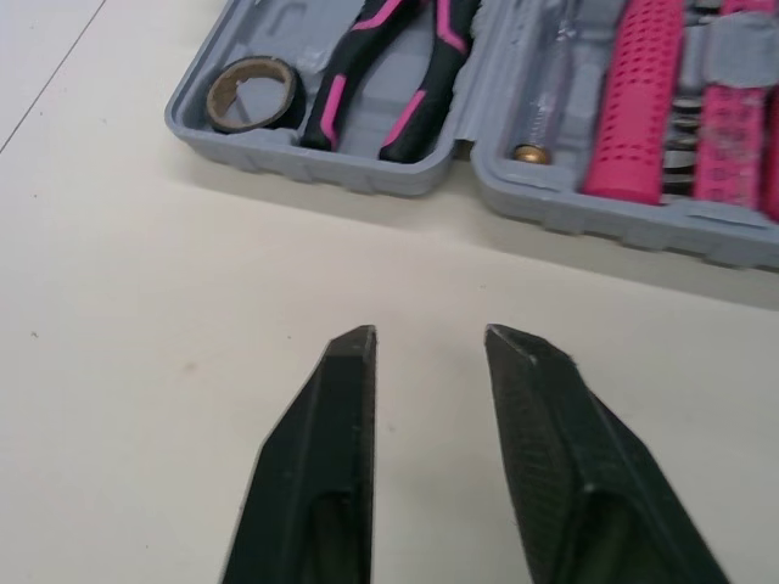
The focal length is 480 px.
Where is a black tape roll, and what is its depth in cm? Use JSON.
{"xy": [252, 67], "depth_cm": 19.8}
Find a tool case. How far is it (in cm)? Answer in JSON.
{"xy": [298, 31], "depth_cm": 20.6}
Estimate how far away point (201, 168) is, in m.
0.19
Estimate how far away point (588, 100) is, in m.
0.17
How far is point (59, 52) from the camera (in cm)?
24.2
